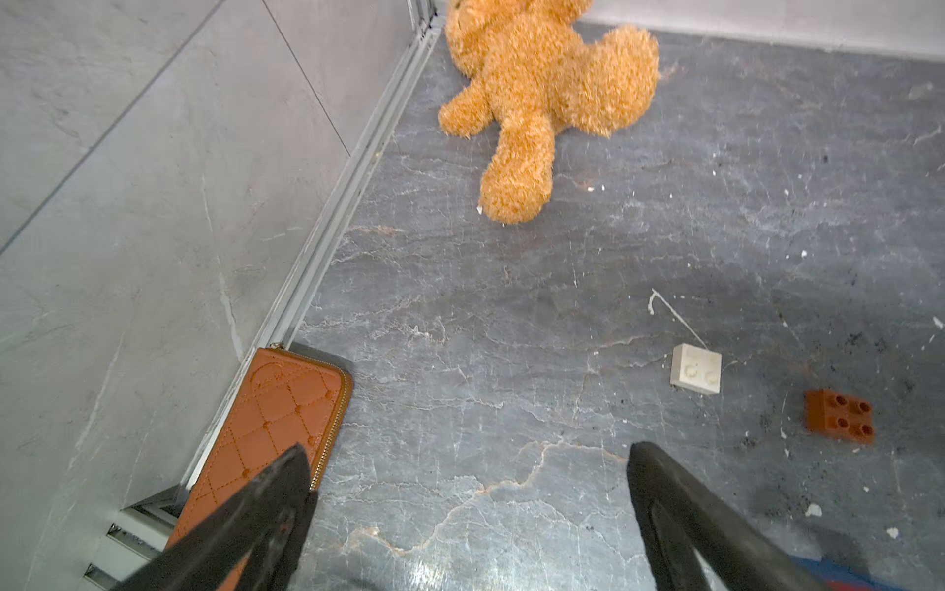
which direction does the wallet at pixel (276, 419) need to go to line up with the gripper, right or left as seen in the picture? Right.
How should the wallet at pixel (276, 419) be displaced, using the camera's left/right, up/down and forward/back directions, so that it sits where the teddy bear at pixel (542, 92) is? 24.6cm to the right, 30.1cm up and 5.9cm forward.
